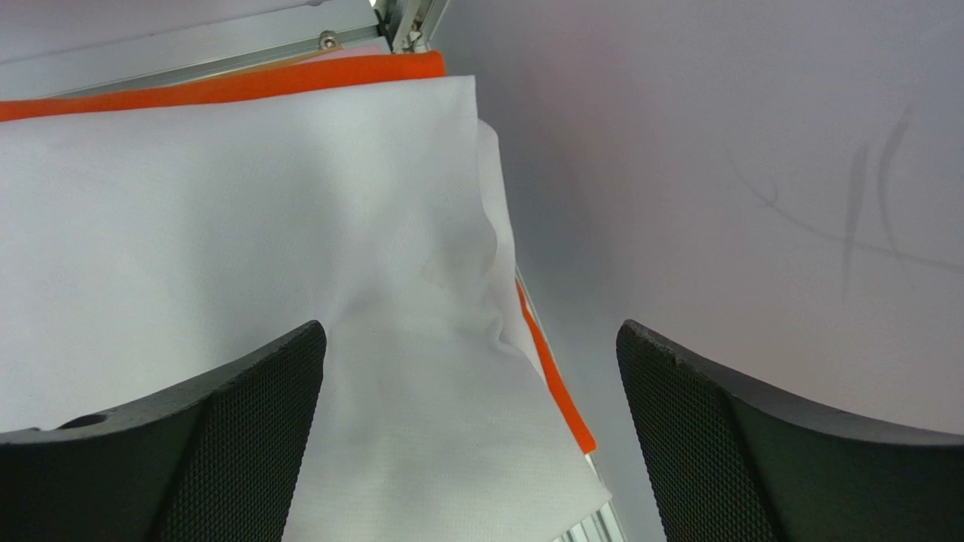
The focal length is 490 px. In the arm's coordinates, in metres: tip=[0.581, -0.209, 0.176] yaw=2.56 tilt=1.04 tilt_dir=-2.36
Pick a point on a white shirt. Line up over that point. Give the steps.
White shirt: at (283, 248)
Where the gripper would land: (437, 326)
Error right in the image ≈ -0.059 m
Error up in the image ≈ 0.029 m
Image right, in the arm's axes = (cos(yaw), sin(yaw)) = (cos(2.56), sin(2.56)) = (-0.836, 0.549)
Image up, in the arm's axes = (-sin(yaw), cos(yaw)) = (-0.549, -0.836)
Move = error right × image right + error up × image up = -0.059 × (-0.836, 0.549) + 0.029 × (-0.549, -0.836) = (0.033, -0.057) m
New position = tip + move = (0.581, -0.209) + (0.033, -0.057) = (0.614, -0.266) m
Distance to move = √(0.033² + (-0.057)²) = 0.066 m
Lined up to begin with (within 0.02 m)? 0.066 ≥ 0.02, so no
